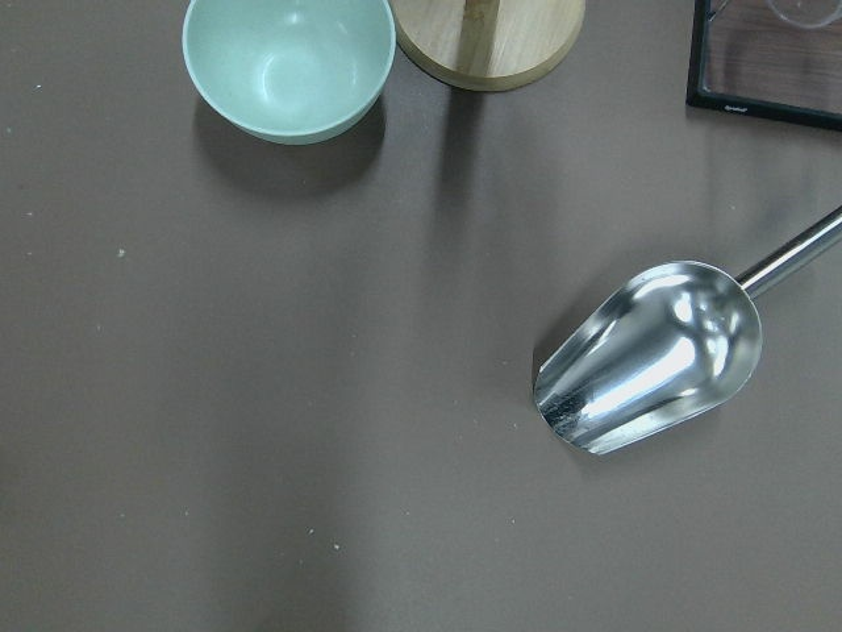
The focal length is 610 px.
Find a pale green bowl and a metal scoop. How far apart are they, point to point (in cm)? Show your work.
Pale green bowl: at (294, 71), depth ~ 43.1 cm
Metal scoop: at (667, 349), depth ~ 40.4 cm
Offset in the image plane ~ 32.0 cm
Depth offset = 43.1 - 40.4 = 2.7 cm
Total distance = sqrt(offset in the image plane**2 + depth offset**2) = sqrt(32.0**2 + 2.7**2) = 32.1 cm
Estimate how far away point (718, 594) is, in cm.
40.6
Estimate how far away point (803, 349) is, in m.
0.431
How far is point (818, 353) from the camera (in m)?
0.431
